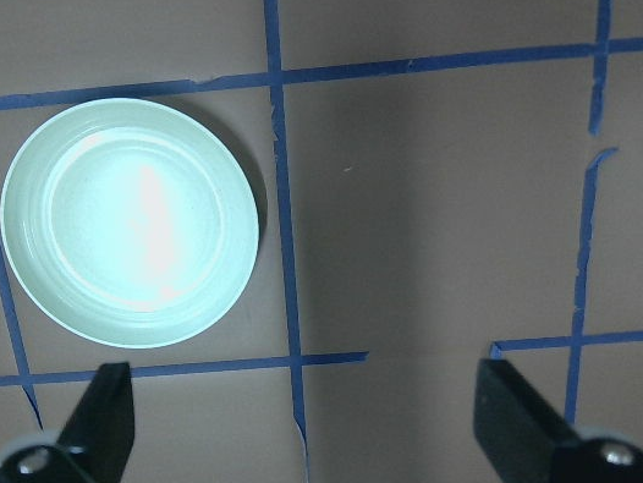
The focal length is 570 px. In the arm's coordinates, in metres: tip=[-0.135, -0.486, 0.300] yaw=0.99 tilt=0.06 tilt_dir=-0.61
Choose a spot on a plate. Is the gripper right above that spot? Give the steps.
Plate: at (127, 213)
Where the gripper would land: (285, 183)
Error right in the picture ≈ -0.124 m
Error up in the picture ≈ -0.020 m
Picture right, in the arm's axes = (cos(yaw), sin(yaw)) = (cos(0.99), sin(0.99)) = (0.549, 0.836)
Picture up, in the arm's axes = (-sin(yaw), cos(yaw)) = (-0.836, 0.549)
Move = error right × picture right + error up × picture up = -0.124 × (0.549, 0.836) + (-0.020) × (-0.836, 0.549) = (-0.051, -0.115) m
New position = tip + move = (-0.135, -0.486) + (-0.051, -0.115) = (-0.186, -0.601) m
Length of the move = √((-0.051)² + (-0.115)²) = 0.126 m
Lined up (within 0.02 m)? 0.126 ≥ 0.02, so no
